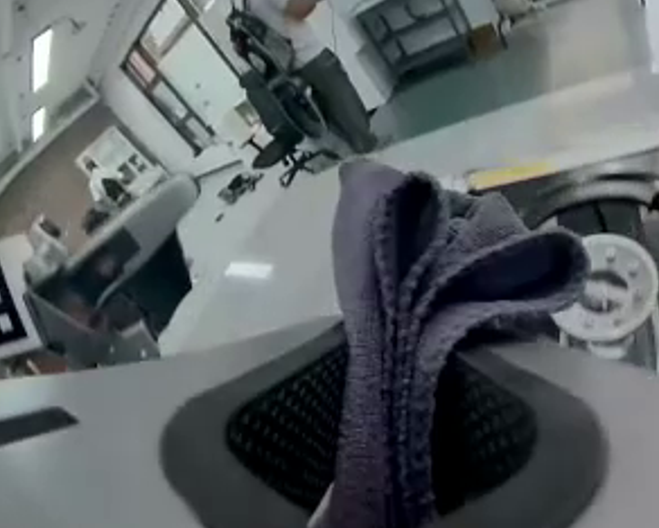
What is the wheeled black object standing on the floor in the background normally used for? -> It is an office chair, normally used for sitting on, for example at a desk.
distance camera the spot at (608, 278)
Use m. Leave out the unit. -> 0.17
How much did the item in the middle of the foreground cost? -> The photo can't show what it cost, so I can't tell.
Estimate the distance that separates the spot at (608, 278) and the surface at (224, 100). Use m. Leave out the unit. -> 4.72
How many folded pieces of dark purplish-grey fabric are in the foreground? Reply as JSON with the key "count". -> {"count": 1}
